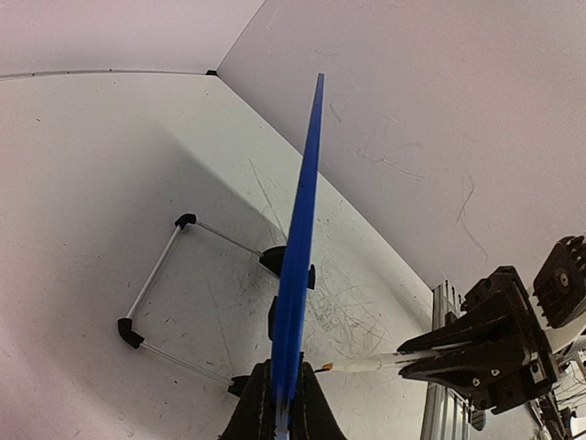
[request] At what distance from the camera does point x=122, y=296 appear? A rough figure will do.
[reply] Around 23 centimetres.
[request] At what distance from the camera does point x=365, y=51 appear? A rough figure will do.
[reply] Around 57 centimetres.
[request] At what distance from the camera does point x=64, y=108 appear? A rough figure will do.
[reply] Around 31 centimetres.
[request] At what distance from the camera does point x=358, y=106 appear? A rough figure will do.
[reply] Around 61 centimetres.
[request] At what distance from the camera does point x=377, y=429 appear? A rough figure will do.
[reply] Around 28 centimetres.
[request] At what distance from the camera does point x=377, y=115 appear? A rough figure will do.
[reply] Around 60 centimetres.
